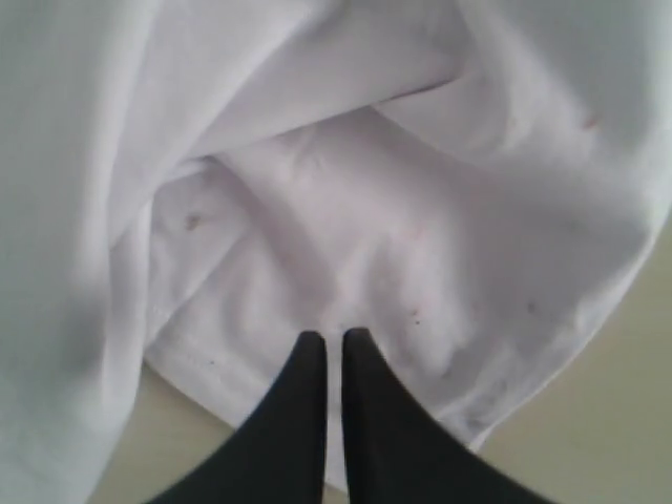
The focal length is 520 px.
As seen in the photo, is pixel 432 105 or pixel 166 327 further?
pixel 166 327

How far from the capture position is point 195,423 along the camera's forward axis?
186 millimetres

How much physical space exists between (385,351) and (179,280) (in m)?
0.072

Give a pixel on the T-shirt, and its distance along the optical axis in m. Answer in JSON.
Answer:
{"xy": [347, 210], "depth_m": 0.157}

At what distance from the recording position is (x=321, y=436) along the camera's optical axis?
0.076 m

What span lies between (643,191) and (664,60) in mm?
31

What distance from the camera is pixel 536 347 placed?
6.14 inches

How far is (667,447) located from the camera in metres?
0.167

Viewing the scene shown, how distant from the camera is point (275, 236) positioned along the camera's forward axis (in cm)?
16.3

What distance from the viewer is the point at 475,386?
16.4 centimetres

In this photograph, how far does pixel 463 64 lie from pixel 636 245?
6.4 cm

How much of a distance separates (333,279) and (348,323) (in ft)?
0.054

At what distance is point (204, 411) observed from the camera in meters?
0.184

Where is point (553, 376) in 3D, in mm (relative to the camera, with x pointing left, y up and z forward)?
(-66, -44, 158)

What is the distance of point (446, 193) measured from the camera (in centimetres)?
15.2

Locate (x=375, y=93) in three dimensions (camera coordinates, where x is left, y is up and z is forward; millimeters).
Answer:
(-11, 35, 135)

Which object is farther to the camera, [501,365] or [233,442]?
[501,365]

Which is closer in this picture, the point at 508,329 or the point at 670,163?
the point at 670,163
